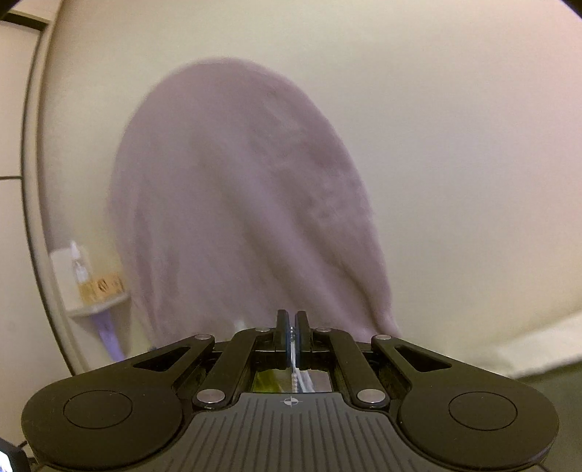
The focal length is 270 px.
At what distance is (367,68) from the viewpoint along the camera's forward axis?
35.6cm

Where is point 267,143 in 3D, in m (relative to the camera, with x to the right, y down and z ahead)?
(-0.031, -0.123, 0.351)

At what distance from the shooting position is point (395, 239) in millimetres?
381

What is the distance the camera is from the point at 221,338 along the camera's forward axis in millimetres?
406

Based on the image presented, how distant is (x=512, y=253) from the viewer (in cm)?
34.6

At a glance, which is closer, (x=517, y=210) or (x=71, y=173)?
(x=517, y=210)

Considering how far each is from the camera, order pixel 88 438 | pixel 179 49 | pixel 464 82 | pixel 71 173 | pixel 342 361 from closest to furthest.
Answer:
pixel 88 438
pixel 342 361
pixel 464 82
pixel 179 49
pixel 71 173

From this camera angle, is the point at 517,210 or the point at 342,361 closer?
the point at 342,361

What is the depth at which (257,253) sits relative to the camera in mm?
371

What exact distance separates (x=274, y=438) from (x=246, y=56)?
1.608 ft

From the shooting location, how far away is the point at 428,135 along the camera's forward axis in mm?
353

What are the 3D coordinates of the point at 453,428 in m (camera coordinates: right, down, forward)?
(0.034, 0.039, 0.038)

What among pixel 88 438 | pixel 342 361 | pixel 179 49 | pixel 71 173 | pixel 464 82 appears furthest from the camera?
pixel 71 173

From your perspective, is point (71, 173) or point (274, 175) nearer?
point (274, 175)

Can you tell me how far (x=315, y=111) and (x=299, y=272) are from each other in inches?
8.49

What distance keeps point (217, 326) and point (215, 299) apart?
4.6 centimetres

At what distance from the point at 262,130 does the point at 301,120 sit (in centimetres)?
5.4

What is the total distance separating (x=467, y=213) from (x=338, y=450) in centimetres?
41.8

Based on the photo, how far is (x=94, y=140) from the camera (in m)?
0.47

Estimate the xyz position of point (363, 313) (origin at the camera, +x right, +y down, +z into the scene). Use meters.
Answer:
(0.099, 0.105, 0.360)

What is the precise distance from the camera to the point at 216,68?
36.5cm

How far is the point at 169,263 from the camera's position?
1.342 ft

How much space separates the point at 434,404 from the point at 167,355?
74mm
